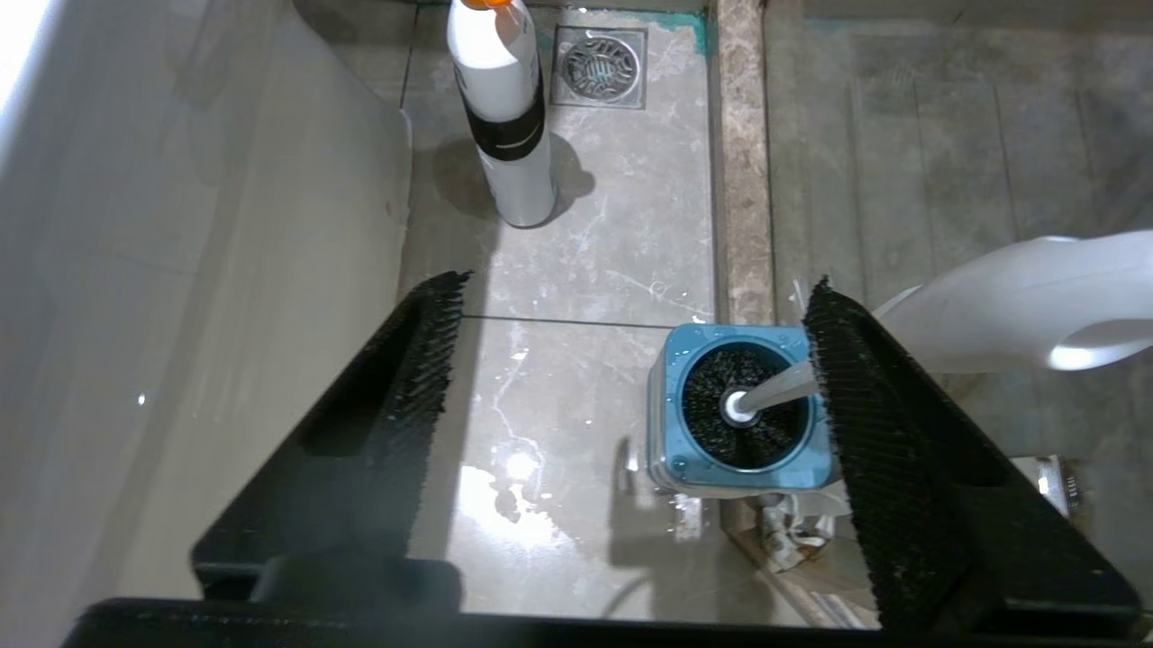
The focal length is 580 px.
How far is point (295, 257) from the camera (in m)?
0.367
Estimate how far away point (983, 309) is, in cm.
11.9
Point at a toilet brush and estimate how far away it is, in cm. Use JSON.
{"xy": [1018, 301], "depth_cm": 11.1}
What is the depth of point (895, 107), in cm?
57.2
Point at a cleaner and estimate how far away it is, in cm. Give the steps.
Location: (508, 118)
Endpoints: (468, 117), (544, 105)
Size in pixels = √((544 − 468)² + (117 − 105)²) = 77 px
True size ≈ 5.5 cm
Distance from the camera = focal length × true size / size in pixels = 580 × 5.5 / 77 = 41.4 cm
